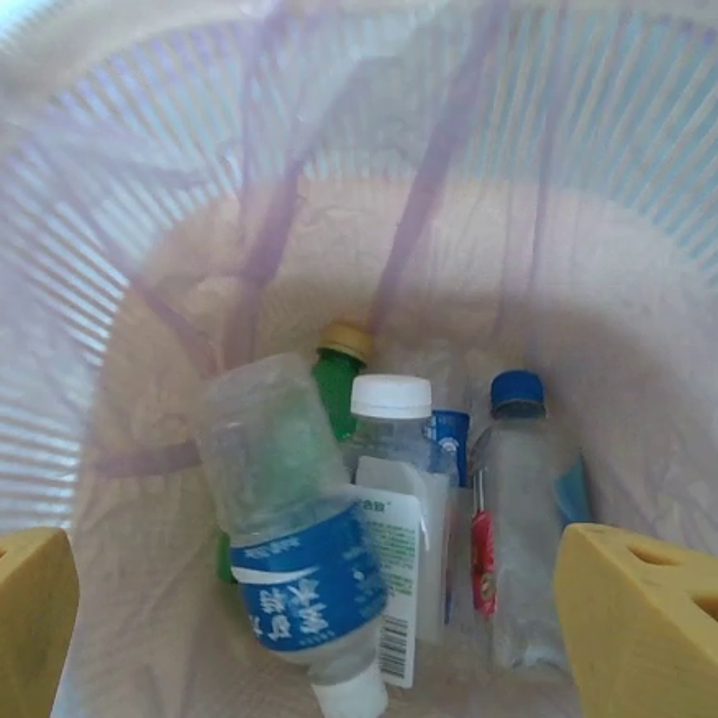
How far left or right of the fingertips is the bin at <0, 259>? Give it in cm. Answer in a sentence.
Centering the tool tip on the bin at <0, 259> calls for a sideways translation of 8.7 centimeters left.

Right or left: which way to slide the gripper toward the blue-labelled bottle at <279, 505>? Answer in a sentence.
The blue-labelled bottle at <279, 505> lies to the gripper's left.

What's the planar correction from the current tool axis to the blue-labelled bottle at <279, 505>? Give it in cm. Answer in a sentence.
The alignment correction needed for the blue-labelled bottle at <279, 505> in the gripper's frame is 1.4 centimeters left and 12.1 centimeters down.

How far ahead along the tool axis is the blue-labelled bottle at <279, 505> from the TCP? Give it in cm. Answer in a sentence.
Projected onto the approach axis, the distance from the fingertips to the blue-labelled bottle at <279, 505> comes to 14.6 centimeters.

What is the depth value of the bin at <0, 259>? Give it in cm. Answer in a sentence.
The bin at <0, 259> is at a depth of 17.9 centimeters.

